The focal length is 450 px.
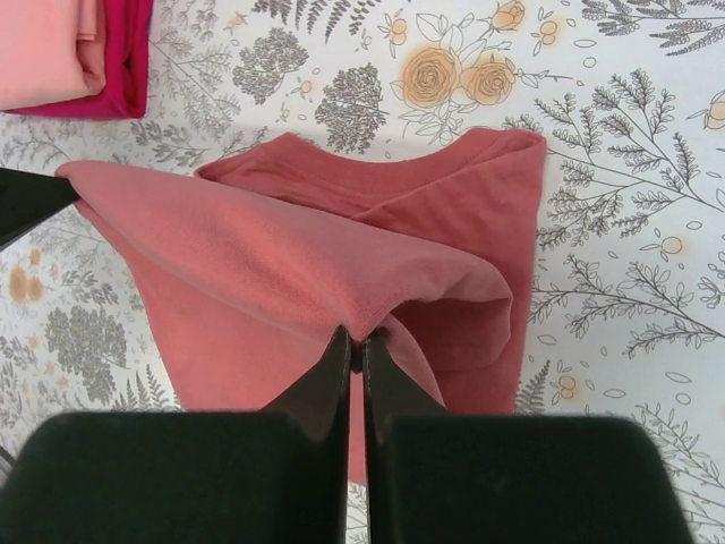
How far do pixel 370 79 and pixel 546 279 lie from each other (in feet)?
0.589

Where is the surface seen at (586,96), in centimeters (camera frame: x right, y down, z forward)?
(12.6, -10.1, 24.8)

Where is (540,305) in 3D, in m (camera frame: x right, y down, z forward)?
(0.106, 0.017, 0.264)

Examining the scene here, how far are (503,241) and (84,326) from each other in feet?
1.500

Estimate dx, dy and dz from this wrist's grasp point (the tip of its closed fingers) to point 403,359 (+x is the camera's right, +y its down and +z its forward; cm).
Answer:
(1.6, 1.0, 0.8)

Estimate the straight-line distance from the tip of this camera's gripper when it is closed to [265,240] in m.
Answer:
0.052

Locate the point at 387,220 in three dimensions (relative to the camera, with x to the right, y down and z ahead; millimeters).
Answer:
(16, -37, 292)

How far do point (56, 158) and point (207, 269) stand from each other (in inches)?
17.49

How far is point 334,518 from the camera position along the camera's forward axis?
6.6cm

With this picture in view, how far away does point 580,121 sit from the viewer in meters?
0.250

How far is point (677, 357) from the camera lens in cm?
23.3

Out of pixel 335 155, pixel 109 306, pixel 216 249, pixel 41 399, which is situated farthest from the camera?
pixel 41 399

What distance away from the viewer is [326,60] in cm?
32.7

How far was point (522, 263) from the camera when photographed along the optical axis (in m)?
0.261

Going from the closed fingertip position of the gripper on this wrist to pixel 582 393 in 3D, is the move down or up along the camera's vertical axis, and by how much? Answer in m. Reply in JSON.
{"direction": "down", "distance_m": 0.048}

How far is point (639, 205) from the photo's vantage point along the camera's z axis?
9.38 inches

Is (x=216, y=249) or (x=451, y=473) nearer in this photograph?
(x=451, y=473)

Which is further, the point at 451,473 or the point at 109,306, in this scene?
the point at 109,306

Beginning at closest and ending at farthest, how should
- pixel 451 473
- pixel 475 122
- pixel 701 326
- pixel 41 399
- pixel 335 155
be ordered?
pixel 451 473, pixel 701 326, pixel 475 122, pixel 335 155, pixel 41 399

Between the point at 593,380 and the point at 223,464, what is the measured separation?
26.6 centimetres

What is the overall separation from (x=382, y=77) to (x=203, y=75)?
177mm

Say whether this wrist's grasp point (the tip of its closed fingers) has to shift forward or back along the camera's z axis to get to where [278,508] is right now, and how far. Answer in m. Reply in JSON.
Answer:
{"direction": "back", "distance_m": 0.115}

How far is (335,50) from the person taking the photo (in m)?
0.323

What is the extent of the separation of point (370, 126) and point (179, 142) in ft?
0.645

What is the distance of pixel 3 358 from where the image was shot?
1.896 ft

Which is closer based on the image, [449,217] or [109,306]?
[449,217]

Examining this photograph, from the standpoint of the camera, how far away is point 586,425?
1.31 inches
